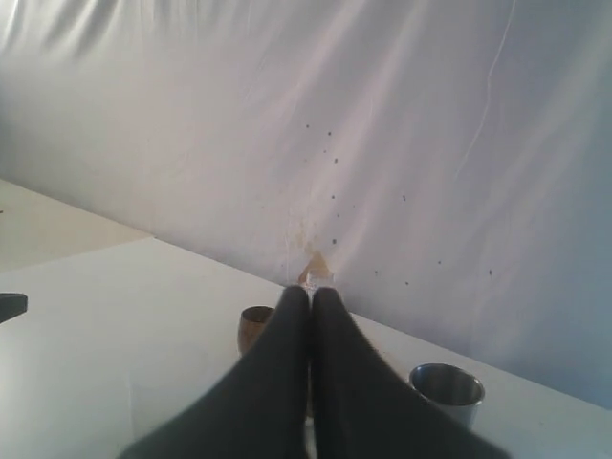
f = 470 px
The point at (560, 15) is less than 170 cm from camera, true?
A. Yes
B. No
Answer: A
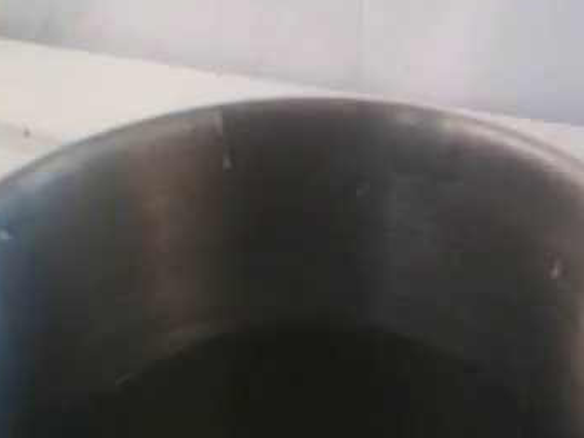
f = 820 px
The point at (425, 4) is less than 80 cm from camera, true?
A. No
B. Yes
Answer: B
